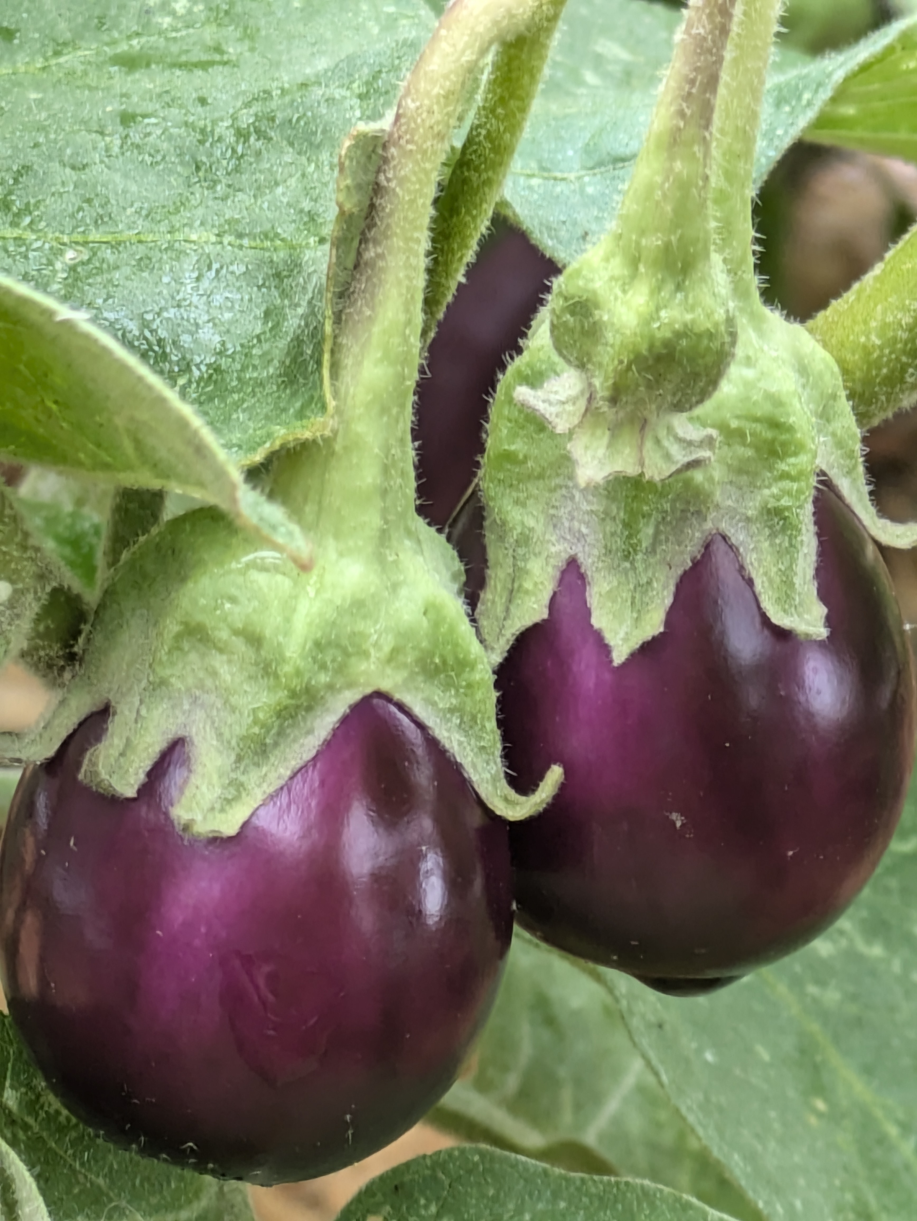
(1) What distance separates the thick green stem located at (x=484, y=161) from the camera?
Solution: 20.3 cm
(2) please estimate depth for the purple eggplant located at (x=473, y=366)
Solution: 25.8 cm
